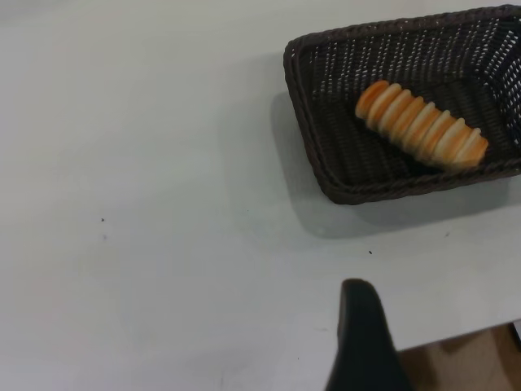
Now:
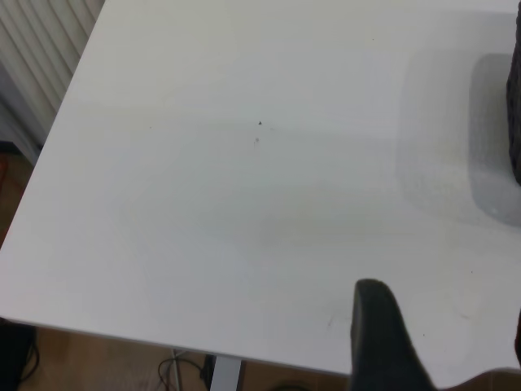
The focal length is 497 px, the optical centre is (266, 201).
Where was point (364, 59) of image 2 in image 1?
[175, 130]
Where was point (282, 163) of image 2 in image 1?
[134, 251]
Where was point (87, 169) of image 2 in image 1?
out of view
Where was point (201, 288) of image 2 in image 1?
out of view
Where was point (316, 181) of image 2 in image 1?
[170, 257]
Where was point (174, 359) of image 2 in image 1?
out of view
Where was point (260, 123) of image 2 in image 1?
[101, 219]
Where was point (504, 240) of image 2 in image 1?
[335, 253]
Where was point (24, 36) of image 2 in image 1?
out of view
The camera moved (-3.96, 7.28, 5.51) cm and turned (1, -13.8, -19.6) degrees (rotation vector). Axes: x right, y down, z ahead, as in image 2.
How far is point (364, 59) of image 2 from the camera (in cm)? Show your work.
Same point in image 1: (175, 130)
Lens distortion: small
With the camera's turn undone = (175, 130) rotated by (-1, 13.8, 19.6) degrees = (321, 133)
Shift in y = 133 − 59 = 74 px
Pixels from centre = 133 − 201 = -68 px
Depth = (focal length × move down − pixels from centre × move ahead) ÷ shift = (497 × 7.28 − (-68) × 5.51) ÷ 74 = (3618.16 − (-374.68)) ÷ 74 = 3992.84 ÷ 74 = 54.0 cm
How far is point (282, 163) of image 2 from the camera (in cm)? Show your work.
Same point in image 1: (134, 251)
Lens distortion: small
With the camera's turn undone = (134, 251) rotated by (-1, 13.8, 19.6) degrees = (244, 232)
Shift in y = 232 − 163 = 69 px
Pixels from centre = 232 − 201 = 31 px
Depth = (focal length × move down − pixels from centre × move ahead) ÷ shift = (497 × 7.28 − 31 × 5.51) ÷ 69 = (3618.16 − 170.81) ÷ 69 = 3447.35 ÷ 69 = 50.0 cm
